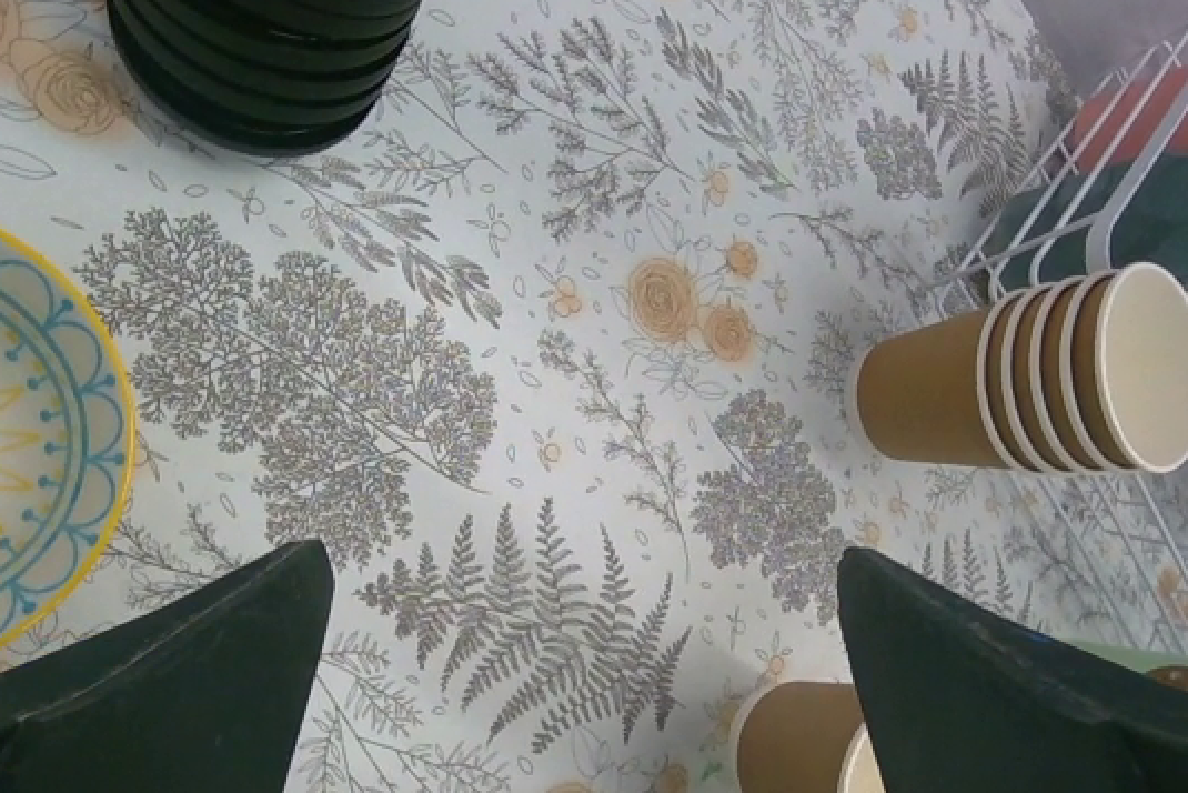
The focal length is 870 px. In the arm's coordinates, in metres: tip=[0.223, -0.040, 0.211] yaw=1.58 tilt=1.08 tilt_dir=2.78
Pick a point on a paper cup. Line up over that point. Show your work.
Paper cup: at (1142, 367)
Spot straight below the gripper: (278, 551)
Gap right in the image ≈ 0.305 m
Gap up in the image ≈ 0.076 m
Image right, in the arm's axes = (cos(yaw), sin(yaw)) = (cos(1.58), sin(1.58)) = (-0.009, 1.000)
Image up, in the arm's axes = (-sin(yaw), cos(yaw)) = (-1.000, -0.009)
Move = gap right × image right + gap up × image up = 0.305 × (-0.009, 1.000) + 0.076 × (-1.000, -0.009) = (-0.079, 0.304) m
Goal = tip + move = (0.223, -0.040) + (-0.079, 0.304) = (0.144, 0.264) m
Length of the move = √((-0.079)² + 0.304²) = 0.314 m
Already lined up (within 0.02 m)? 0.314 ≥ 0.02, so no
